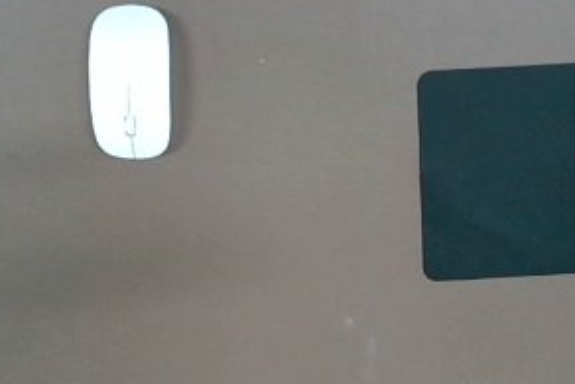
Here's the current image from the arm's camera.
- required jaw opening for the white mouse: 2.3 inches
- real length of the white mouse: 4.4 inches
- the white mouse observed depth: 21.5 inches
